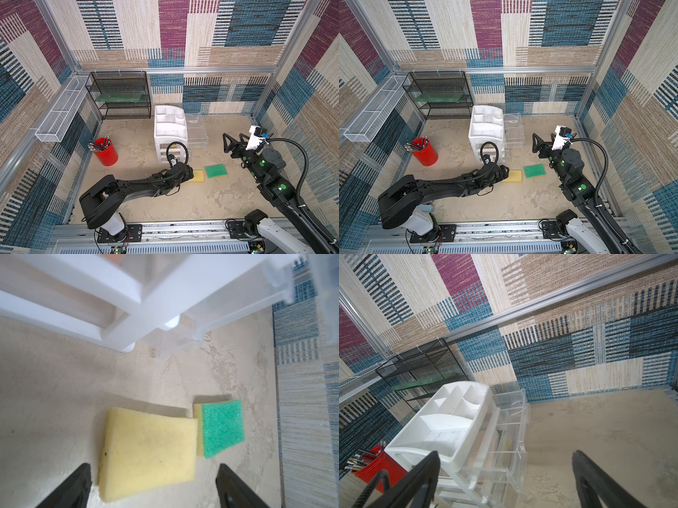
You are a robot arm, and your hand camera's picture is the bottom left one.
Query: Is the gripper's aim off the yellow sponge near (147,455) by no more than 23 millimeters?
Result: no
